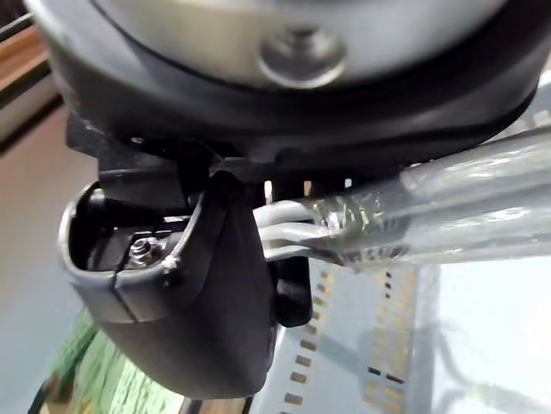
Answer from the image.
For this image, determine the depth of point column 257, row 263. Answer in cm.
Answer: roughly 8.0 cm
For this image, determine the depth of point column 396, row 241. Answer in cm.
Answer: roughly 7.7 cm
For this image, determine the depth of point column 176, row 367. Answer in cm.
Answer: roughly 6.4 cm
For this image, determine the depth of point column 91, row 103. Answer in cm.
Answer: roughly 5.2 cm
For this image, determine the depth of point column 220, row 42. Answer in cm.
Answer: roughly 4.2 cm
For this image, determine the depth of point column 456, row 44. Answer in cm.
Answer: roughly 4.5 cm
